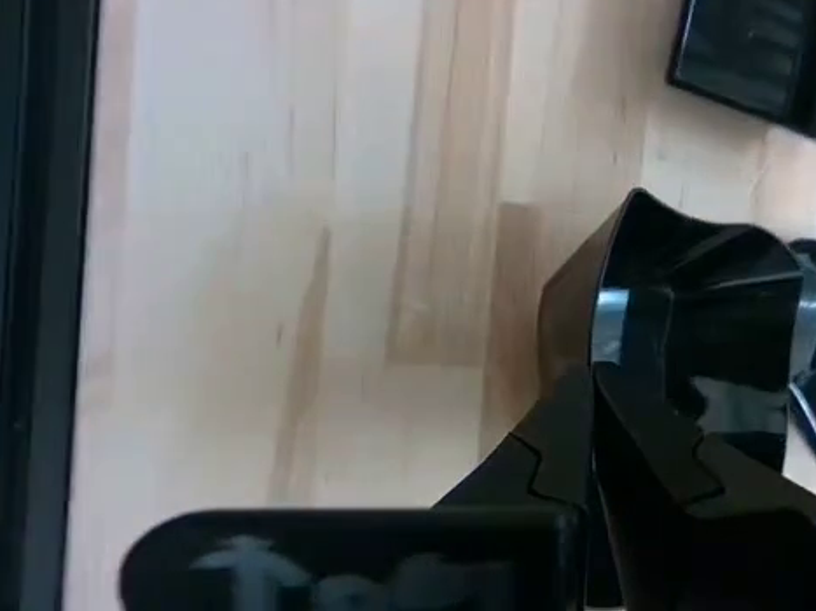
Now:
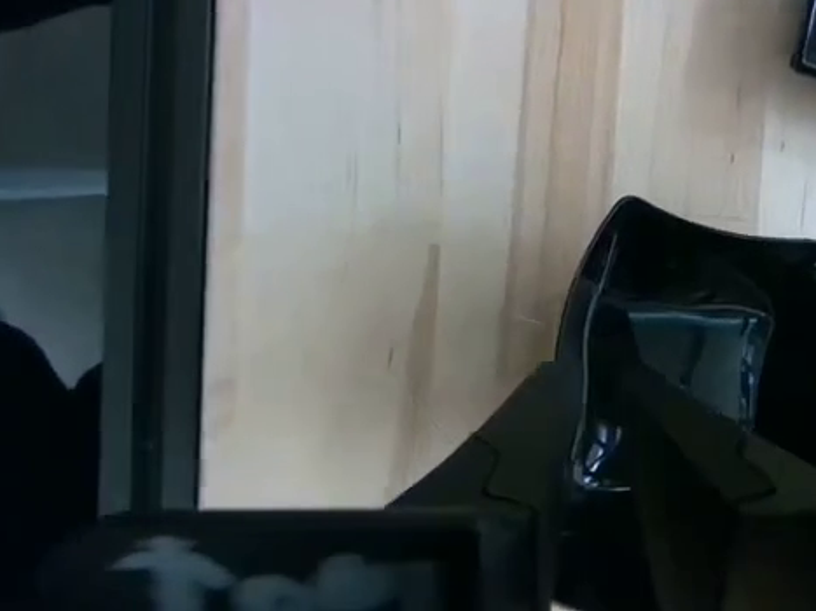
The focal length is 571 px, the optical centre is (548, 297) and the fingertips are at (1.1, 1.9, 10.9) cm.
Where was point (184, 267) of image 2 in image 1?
[61, 243]
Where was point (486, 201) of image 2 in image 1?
[378, 191]
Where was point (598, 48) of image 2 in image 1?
[490, 52]
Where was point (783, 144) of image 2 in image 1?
[662, 153]
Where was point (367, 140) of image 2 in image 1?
[259, 128]
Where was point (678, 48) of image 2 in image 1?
[567, 57]
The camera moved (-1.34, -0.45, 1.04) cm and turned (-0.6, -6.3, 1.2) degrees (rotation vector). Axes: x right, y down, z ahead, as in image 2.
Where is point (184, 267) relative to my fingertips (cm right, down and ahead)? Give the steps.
In image 1: (61, 243)
Lens distortion: small, but the shift is too small to rely on once the turn is undone
Estimated depth ≈ 13.0 cm
Right of the camera = (x − centre x) × depth / focal length = (184 − 548) × 13.0 / 571 = -8.3 cm
Down from the camera = (y − centre y) × depth / focal length = (267 − 297) × 13.0 / 571 = -0.7 cm
Offset = (right, down, depth) − fingertips = (-8.3, -0.7, 13.0) − (1.1, 1.9, 10.9) = (-9.4, -2.6, 2.1) cm
Would closing now pinch that exact spot? no
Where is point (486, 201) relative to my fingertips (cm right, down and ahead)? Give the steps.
In image 1: (378, 191)
Lens distortion: small
Corrected for the turn = (378, 191) rotated by (0.6, 6.3, -1.2) degrees = (442, 191)
Shift in x = 442 − 486 = -44 px
Pixels from centre = 442 − 548 = -106 px
Depth = (focal length × move right − pixels from centre × move ahead) / shift = (571 × (-1.34) − (-106) × 1.04) / (-44) = (-765.14 − (-110.24)) / (-44) = -654.9 / (-44) = 14.9 cm
Right of the camera = (x − centre x) × depth / focal length = (486 − 548) × 14.9 / 571 = -1.6 cm
Down from the camera = (y − centre y) × depth / focal length = (201 − 297) × 14.9 / 571 = -2.5 cm
Offset = (right, down, depth) − fingertips = (-1.6, -2.5, 14.9) − (1.1, 1.9, 10.9) = (-2.7, -4.4, 4.0) cm
Would closing now pinch that exact spot? no
